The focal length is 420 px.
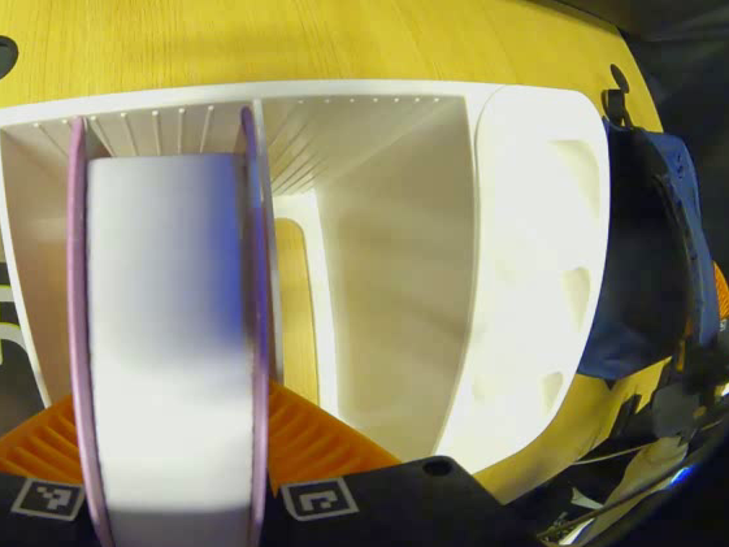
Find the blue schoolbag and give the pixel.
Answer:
[658,263]

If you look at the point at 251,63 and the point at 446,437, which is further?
the point at 251,63

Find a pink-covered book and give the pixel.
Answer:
(168, 342)

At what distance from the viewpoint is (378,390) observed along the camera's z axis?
26.5cm

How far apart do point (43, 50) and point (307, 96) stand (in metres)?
0.267

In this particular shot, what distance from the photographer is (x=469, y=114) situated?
149 mm

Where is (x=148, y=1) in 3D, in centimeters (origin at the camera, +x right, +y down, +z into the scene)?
(-15.3, -25.1, 23.6)

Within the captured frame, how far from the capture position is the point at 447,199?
0.175 meters

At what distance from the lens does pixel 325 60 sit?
0.308 meters

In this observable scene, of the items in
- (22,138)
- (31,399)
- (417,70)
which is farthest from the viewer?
(417,70)

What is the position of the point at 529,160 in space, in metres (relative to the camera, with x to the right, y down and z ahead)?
(0.079, -0.050, 0.174)

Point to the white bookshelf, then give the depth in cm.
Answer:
(521, 250), 18.1 cm

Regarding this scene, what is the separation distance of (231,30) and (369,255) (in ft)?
0.753

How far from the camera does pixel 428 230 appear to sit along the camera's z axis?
193 mm

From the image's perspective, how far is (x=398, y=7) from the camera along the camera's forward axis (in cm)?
34.4

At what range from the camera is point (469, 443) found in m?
0.207

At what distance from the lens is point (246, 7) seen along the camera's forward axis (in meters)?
0.274

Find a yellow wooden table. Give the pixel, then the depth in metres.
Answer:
(235, 16), 0.271 metres

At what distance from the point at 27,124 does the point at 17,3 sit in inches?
11.36

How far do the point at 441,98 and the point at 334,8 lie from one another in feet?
0.860

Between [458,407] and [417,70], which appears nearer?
[458,407]
